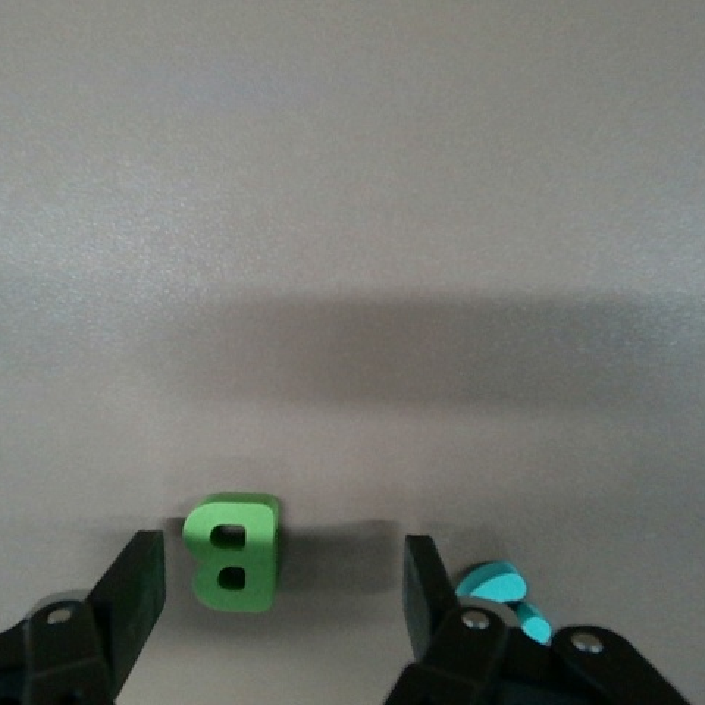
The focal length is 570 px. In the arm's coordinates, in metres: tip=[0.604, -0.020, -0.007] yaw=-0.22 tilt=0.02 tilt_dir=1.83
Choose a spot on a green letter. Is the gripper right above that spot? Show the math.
Green letter: at (231, 529)
Where the gripper would land: (283, 574)
Error right in the image ≈ -0.015 m
Error up in the image ≈ 0.015 m
Image right, in the arm's axes = (cos(yaw), sin(yaw)) = (cos(-0.22), sin(-0.22)) = (0.976, -0.218)
Image up, in the arm's axes = (-sin(yaw), cos(yaw)) = (0.218, 0.976)
Move = error right × image right + error up × image up = -0.015 × (0.976, -0.218) + 0.015 × (0.218, 0.976) = (-0.011, 0.018) m
Goal = tip + move = (0.604, -0.020) + (-0.011, 0.018) = (0.593, -0.002) m
Distance to move = √((-0.011)² + 0.018²) = 0.021 m
Lined up (within 0.02 m)? 0.021 ≥ 0.02, so no
